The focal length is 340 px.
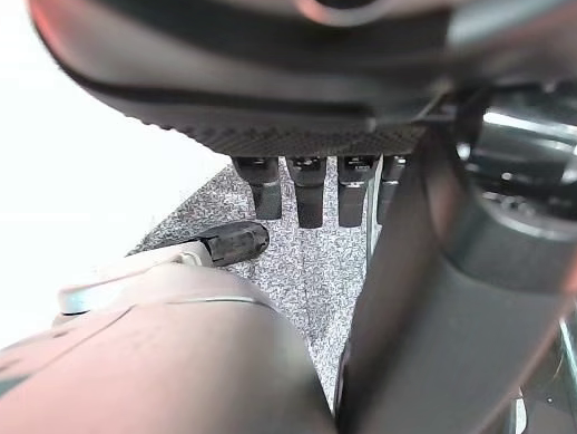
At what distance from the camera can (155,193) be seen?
0.608 meters

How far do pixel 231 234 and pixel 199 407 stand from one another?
1.813ft

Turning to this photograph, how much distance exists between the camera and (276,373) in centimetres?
9.1

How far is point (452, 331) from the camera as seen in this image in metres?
0.061

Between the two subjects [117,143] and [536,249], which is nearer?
[536,249]

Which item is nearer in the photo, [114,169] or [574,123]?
[574,123]

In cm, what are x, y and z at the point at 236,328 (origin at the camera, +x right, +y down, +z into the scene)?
(-1.6, 3.5, 10.5)

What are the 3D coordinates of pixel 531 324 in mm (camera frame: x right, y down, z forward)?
(44, 19, 56)

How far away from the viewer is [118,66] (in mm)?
59

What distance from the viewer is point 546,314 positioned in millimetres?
55

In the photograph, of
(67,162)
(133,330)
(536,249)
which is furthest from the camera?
(67,162)

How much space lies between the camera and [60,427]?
2.58 inches

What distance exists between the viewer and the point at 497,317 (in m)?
0.057

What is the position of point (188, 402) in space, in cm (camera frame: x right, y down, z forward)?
(-2.2, 4.1, 7.5)

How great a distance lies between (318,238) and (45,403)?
576 millimetres

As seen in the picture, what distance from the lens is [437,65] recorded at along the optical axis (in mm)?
51

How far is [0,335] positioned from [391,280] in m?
0.706

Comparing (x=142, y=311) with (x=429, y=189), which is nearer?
(x=429, y=189)

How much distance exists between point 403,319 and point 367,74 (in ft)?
0.153

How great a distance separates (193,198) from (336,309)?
333mm

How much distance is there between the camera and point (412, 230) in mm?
63

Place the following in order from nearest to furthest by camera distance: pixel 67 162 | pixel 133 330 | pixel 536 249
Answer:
1. pixel 536 249
2. pixel 133 330
3. pixel 67 162
